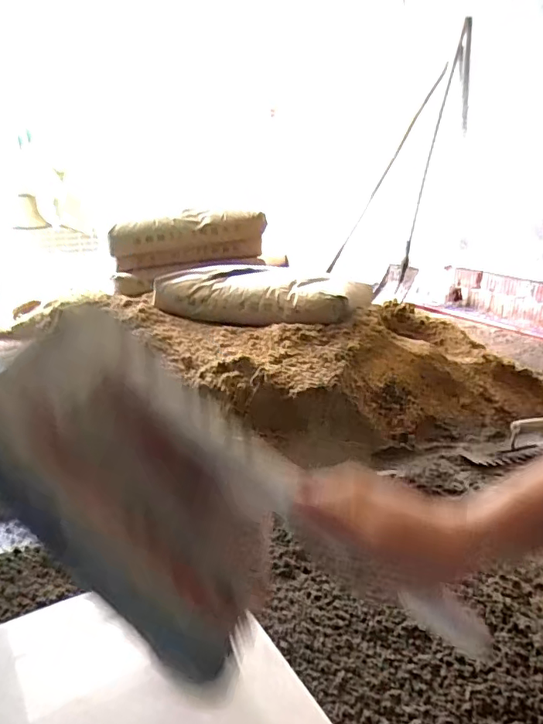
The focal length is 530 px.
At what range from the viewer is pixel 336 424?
49.77 inches

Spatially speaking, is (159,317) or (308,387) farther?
(159,317)

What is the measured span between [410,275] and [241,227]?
0.95 m

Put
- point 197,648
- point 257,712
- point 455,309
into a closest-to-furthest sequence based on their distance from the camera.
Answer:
1. point 197,648
2. point 257,712
3. point 455,309

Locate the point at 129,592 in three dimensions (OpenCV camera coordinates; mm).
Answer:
(-74, 119, 276)

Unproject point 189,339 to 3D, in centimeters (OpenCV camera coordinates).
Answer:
(-24.0, -6.4, 154.8)

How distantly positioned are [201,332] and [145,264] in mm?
672

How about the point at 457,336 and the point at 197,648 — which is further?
the point at 457,336

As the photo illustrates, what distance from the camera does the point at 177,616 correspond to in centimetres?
28.2

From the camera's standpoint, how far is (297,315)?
1.55 metres

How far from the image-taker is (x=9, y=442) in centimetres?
24.5

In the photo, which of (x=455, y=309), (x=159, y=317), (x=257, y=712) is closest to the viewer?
(x=257, y=712)

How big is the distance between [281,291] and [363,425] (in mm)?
545

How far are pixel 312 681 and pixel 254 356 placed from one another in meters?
0.89

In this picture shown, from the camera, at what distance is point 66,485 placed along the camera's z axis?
26.0 centimetres

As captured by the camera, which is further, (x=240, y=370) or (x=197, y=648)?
(x=240, y=370)

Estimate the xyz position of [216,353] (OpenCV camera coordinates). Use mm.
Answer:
(-153, -22, 1469)

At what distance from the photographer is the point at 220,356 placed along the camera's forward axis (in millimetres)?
1447

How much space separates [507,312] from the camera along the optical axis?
2554 mm

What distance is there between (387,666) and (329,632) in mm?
80

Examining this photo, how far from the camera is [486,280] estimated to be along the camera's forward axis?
8.719 ft

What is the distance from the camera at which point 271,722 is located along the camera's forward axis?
56.4 cm

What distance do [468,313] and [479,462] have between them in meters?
1.54
